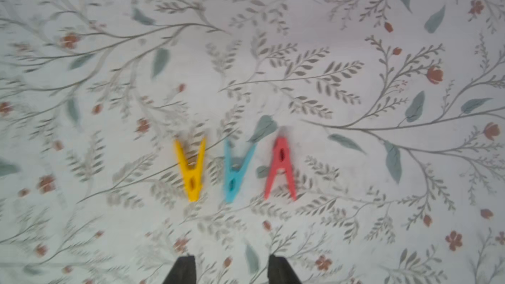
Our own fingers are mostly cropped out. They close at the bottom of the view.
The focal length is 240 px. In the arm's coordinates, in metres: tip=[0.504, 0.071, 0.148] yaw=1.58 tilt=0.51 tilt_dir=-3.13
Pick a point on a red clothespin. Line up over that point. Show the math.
Red clothespin: at (282, 152)
Spot straight below the gripper: (232, 200)
Offset right in the image ≈ 0.046 m
Offset up in the image ≈ 0.043 m
Image right, in the arm's axes = (cos(yaw), sin(yaw)) = (cos(1.58), sin(1.58)) = (-0.009, 1.000)
Image up, in the arm's axes = (-sin(yaw), cos(yaw)) = (-1.000, -0.009)
Move = offset right * image right + offset up * image up = 0.046 * (-0.009, 1.000) + 0.043 * (-1.000, -0.009) = (-0.043, 0.046) m
Target = tip + move = (0.504, 0.071) + (-0.043, 0.046) = (0.461, 0.117) m
Distance to move = sqrt((-0.043)^2 + 0.046^2) = 0.063 m
Already lined up (within 0.02 m)? 0.063 >= 0.02, so no
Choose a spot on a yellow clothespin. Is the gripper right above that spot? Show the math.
Yellow clothespin: at (191, 174)
Spot straight below the gripper: (232, 200)
Offset right in the image ≈ -0.038 m
Offset up in the image ≈ 0.022 m
Image right, in the arm's axes = (cos(yaw), sin(yaw)) = (cos(1.58), sin(1.58)) = (-0.009, 1.000)
Image up, in the arm's axes = (-sin(yaw), cos(yaw)) = (-1.000, -0.009)
Move = offset right * image right + offset up * image up = -0.038 * (-0.009, 1.000) + 0.022 * (-1.000, -0.009) = (-0.022, -0.038) m
Target = tip + move = (0.504, 0.071) + (-0.022, -0.038) = (0.482, 0.033) m
Distance to move = sqrt((-0.022)^2 + (-0.038)^2) = 0.044 m
Lined up (within 0.02 m)? 0.044 >= 0.02, so no
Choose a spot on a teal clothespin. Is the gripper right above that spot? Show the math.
Teal clothespin: at (232, 174)
Spot straight below the gripper: (232, 200)
Offset right in the image ≈ -0.001 m
Offset up in the image ≈ 0.023 m
Image right, in the arm's axes = (cos(yaw), sin(yaw)) = (cos(1.58), sin(1.58)) = (-0.009, 1.000)
Image up, in the arm's axes = (-sin(yaw), cos(yaw)) = (-1.000, -0.009)
Move = offset right * image right + offset up * image up = -0.001 * (-0.009, 1.000) + 0.023 * (-1.000, -0.009) = (-0.023, -0.001) m
Target = tip + move = (0.504, 0.071) + (-0.023, -0.001) = (0.481, 0.070) m
Distance to move = sqrt((-0.023)^2 + (-0.001)^2) = 0.023 m
Lined up (within 0.02 m)? 0.023 >= 0.02, so no
